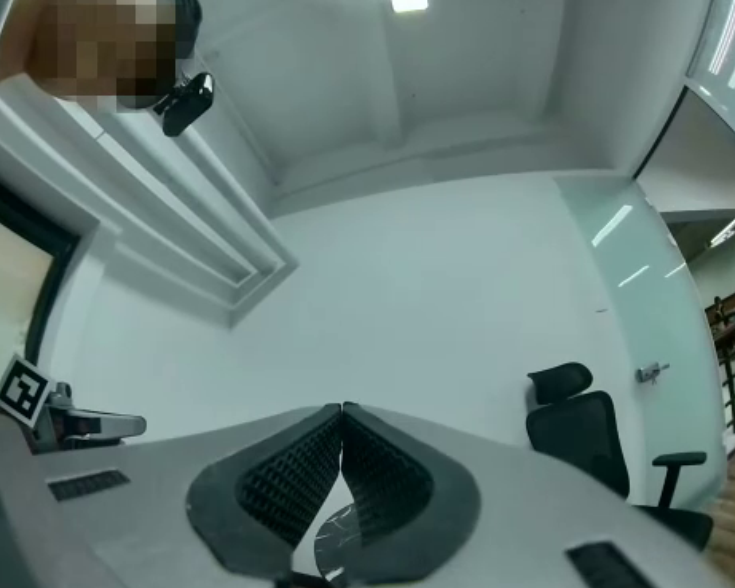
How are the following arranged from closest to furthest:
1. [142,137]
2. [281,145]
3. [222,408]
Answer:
1. [142,137]
2. [222,408]
3. [281,145]

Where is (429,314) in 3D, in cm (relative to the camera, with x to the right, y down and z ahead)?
(33.8, 11.4, 129.8)

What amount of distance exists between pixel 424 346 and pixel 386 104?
185.4cm

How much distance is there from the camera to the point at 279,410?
123.7 centimetres

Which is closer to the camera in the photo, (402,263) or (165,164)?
(165,164)

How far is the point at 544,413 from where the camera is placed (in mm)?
855

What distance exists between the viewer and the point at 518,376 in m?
1.093

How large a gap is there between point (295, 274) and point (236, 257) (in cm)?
42.7

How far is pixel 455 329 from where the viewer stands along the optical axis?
4.079 ft

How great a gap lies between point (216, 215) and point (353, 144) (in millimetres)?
1614

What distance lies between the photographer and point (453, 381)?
1150 mm

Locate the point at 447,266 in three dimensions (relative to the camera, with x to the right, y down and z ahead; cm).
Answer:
(46.8, -15.5, 137.9)

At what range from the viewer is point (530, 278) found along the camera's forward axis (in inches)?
49.50

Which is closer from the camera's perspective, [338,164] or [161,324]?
[161,324]

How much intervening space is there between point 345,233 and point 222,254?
33.10 inches

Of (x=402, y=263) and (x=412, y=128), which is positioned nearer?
(x=402, y=263)

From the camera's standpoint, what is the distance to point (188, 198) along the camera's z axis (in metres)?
0.910

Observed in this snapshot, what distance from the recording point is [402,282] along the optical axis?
1394mm

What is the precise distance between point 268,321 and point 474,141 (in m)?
2.267

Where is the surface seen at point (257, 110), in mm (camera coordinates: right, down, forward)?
(-902, -1542, 1579)

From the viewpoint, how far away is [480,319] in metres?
1.234

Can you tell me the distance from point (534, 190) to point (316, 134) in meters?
1.879

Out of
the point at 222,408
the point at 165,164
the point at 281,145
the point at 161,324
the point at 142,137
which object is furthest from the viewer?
the point at 281,145
